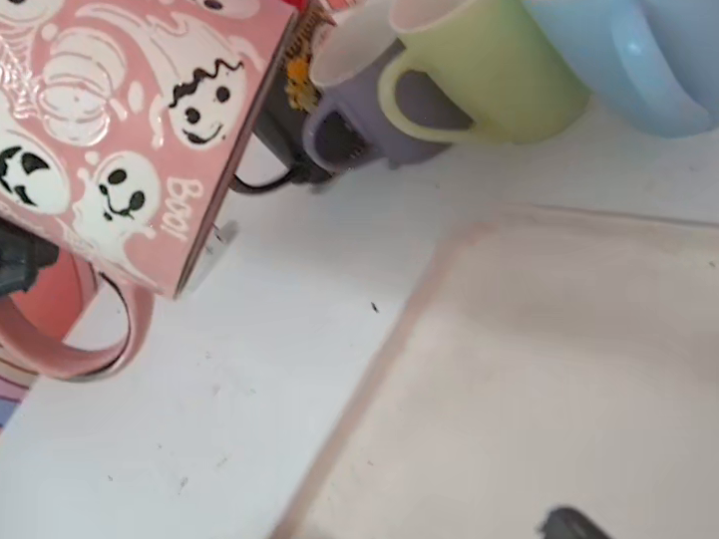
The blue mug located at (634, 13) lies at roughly 29 cm from the camera.
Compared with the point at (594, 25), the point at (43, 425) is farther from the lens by 30 cm.
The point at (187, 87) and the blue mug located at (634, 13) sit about 21 cm from each other.
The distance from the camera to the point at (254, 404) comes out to 44 cm.
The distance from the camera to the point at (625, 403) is 30 cm.
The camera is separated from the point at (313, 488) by 37 cm.
